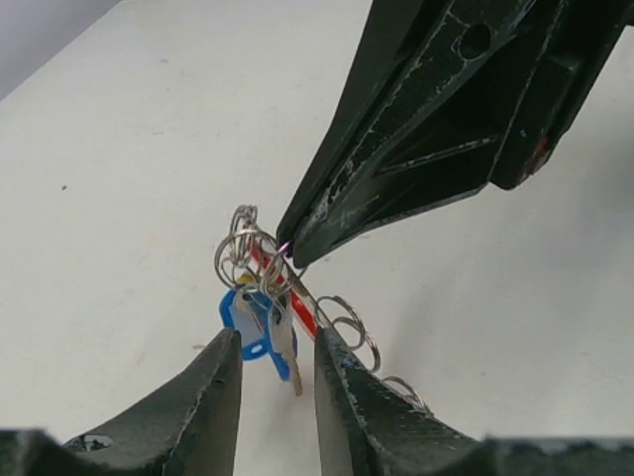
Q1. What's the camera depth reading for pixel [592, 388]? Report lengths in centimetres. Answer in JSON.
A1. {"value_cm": 26.8}

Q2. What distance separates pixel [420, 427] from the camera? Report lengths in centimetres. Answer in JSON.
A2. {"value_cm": 8.2}

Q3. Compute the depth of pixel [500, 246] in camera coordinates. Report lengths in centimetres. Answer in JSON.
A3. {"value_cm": 34.1}

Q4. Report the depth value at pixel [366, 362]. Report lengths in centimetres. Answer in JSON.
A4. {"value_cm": 30.3}

